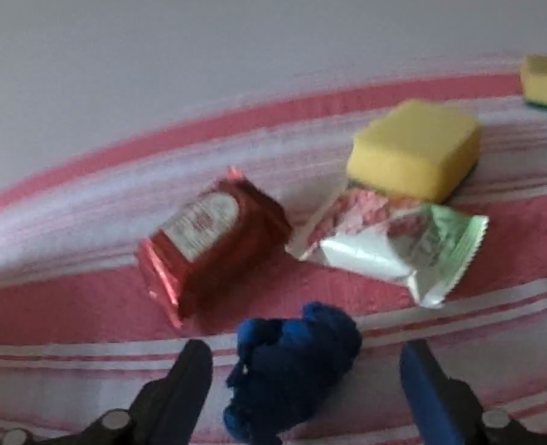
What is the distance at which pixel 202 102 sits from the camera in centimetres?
35.8

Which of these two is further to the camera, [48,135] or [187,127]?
[48,135]

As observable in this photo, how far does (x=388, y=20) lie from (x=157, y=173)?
0.250m

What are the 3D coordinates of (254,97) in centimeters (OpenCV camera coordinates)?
(-1.9, -11.7, 33.6)

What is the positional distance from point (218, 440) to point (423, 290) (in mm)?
97

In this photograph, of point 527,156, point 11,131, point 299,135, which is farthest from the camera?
point 11,131

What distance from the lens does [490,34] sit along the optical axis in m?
0.304

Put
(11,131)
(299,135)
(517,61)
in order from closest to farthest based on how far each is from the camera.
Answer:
(299,135) < (517,61) < (11,131)

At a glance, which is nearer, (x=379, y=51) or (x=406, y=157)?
(x=406, y=157)

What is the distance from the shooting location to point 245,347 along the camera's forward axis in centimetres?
12.3

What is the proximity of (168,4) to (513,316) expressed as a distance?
34.6cm

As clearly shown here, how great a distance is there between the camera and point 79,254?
0.754ft

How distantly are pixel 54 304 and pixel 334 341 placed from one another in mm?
179

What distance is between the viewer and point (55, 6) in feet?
0.883

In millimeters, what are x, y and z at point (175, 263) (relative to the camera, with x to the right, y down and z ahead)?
(-43, 17, 159)

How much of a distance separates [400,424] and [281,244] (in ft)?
0.322

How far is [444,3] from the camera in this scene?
287 mm

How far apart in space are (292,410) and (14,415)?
0.159 m

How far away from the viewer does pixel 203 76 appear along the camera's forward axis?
0.340m

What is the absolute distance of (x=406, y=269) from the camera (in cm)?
13.7

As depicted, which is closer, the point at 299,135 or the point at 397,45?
the point at 299,135

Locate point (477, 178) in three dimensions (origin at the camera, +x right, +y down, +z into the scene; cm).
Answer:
(11.5, -2.7, 18.8)

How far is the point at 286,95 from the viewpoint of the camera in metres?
0.322
